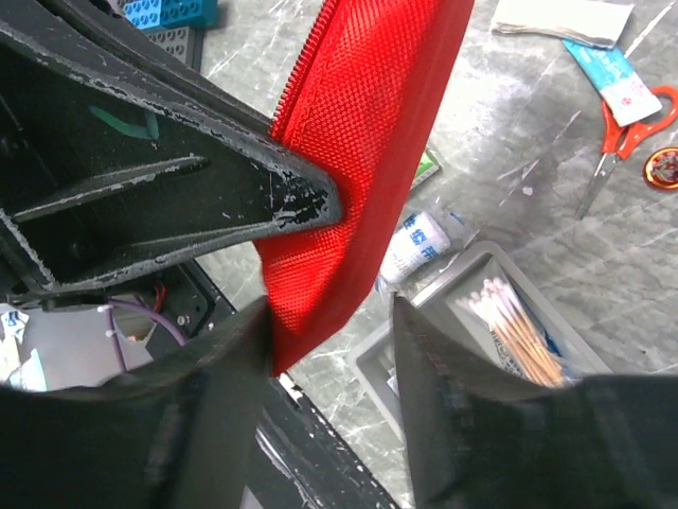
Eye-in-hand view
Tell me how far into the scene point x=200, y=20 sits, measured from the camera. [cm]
about 42 cm

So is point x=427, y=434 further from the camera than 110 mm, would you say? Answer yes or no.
no

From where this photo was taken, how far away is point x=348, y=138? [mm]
about 107 mm

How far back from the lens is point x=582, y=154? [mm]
about 277 mm

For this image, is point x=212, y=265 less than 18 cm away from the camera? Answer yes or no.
no

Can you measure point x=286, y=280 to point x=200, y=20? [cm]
about 40 cm

